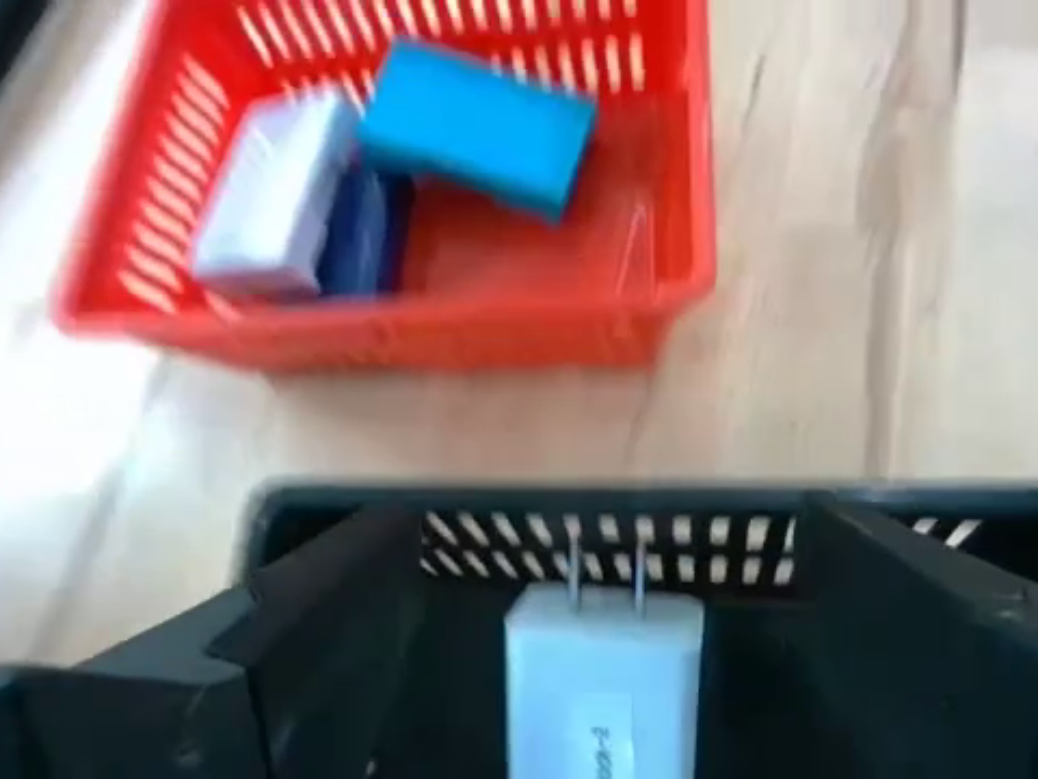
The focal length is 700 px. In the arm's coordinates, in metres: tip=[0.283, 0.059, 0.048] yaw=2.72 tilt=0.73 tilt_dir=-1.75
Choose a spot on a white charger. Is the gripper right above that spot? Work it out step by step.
White charger: pixel (602, 671)
Where the gripper would land: (632, 543)
Error right in the picture ≈ -0.006 m
Error up in the picture ≈ -0.023 m
Picture right, in the arm's axes = (cos(yaw), sin(yaw)) = (cos(2.72), sin(2.72)) = (-0.912, 0.409)
Picture up, in the arm's axes = (-sin(yaw), cos(yaw)) = (-0.409, -0.912)
Move = error right * picture right + error up * picture up = -0.006 * (-0.912, 0.409) + (-0.023) * (-0.409, -0.912) = (0.015, 0.019) m
Goal = tip + move = (0.283, 0.059) + (0.015, 0.019) = (0.298, 0.078) m
Length of the move = sqrt(0.015^2 + 0.019^2) = 0.024 m
Lined up (within 0.02 m)? 0.024 >= 0.02, so no
